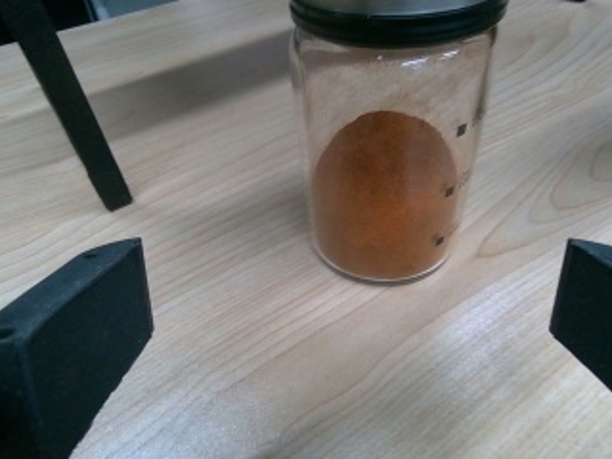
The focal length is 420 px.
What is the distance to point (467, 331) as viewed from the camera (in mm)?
97

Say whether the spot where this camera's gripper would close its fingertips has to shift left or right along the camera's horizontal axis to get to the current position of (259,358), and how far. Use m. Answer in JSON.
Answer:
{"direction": "left", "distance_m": 0.021}

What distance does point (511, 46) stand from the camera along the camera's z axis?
214 mm

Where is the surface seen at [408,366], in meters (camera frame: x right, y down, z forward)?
(0.023, 0.030, 0.092)

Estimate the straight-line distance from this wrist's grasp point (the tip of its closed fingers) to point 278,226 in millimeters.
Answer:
25

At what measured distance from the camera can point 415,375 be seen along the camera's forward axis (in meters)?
0.090

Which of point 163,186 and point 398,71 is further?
point 163,186

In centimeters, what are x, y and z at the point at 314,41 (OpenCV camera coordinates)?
(0.2, -3.3, 7.2)

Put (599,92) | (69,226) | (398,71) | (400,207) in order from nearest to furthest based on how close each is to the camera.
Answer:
(398,71), (400,207), (69,226), (599,92)

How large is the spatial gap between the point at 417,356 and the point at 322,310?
0.083 ft

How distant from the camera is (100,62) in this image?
0.795ft

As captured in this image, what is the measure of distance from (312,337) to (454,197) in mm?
46

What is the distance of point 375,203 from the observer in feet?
0.292

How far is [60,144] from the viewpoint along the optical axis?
6.95 inches

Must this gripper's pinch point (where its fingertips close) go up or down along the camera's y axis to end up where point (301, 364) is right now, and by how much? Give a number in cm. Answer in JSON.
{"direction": "down", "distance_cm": 2.3}

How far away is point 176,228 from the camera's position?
0.132 metres

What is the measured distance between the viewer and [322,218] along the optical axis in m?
0.102

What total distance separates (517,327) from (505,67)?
0.149 metres

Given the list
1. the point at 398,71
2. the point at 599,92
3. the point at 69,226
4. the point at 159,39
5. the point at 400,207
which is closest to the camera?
the point at 398,71

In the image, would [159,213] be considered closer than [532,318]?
No

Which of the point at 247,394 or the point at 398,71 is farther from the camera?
the point at 247,394

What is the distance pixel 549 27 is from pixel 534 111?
104mm

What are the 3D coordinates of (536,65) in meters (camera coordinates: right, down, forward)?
(0.110, -0.078, 0.196)

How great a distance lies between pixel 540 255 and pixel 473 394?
0.153ft

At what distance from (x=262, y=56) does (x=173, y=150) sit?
0.095 metres

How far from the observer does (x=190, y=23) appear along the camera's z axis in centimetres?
28.2

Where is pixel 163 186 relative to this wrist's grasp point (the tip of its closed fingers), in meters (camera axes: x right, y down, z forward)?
(-0.061, -0.023, 0.035)
